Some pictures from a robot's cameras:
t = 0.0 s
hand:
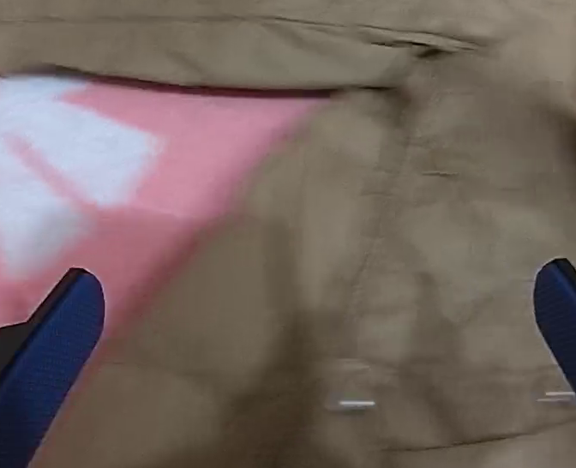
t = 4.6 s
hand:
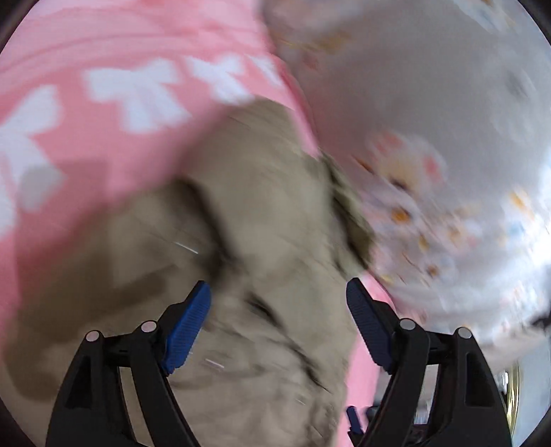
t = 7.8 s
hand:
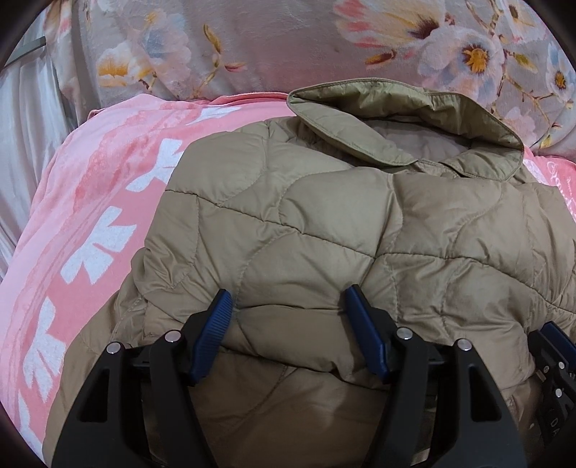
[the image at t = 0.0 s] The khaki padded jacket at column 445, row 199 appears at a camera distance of 18.7 cm.
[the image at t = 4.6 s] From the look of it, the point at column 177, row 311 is 8.1 cm from the camera.
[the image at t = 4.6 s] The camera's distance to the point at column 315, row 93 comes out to 47.2 cm.
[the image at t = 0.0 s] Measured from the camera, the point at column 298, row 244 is 17.2 cm away.
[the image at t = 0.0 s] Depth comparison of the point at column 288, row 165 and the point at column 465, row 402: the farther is the point at column 288, row 165.
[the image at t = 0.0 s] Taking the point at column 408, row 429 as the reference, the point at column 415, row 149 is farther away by 4.2 cm.
